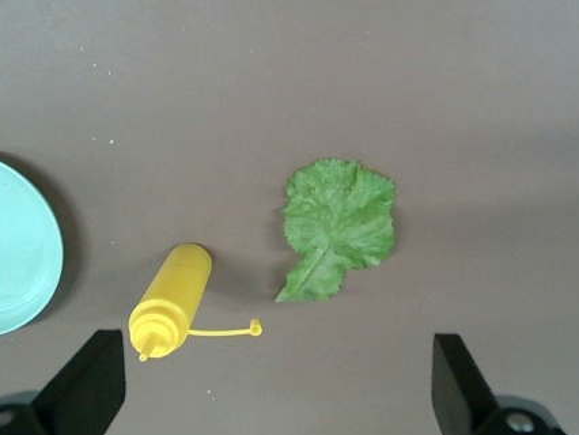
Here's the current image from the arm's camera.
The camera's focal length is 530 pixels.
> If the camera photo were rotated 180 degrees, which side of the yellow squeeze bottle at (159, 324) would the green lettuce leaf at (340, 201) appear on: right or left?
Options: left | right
left
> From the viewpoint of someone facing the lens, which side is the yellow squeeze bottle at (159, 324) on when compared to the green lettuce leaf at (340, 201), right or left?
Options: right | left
right
